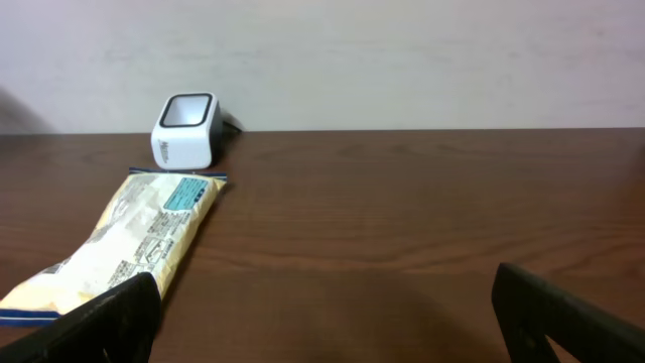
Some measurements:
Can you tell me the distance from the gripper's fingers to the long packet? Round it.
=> That's about 0.29 meters.
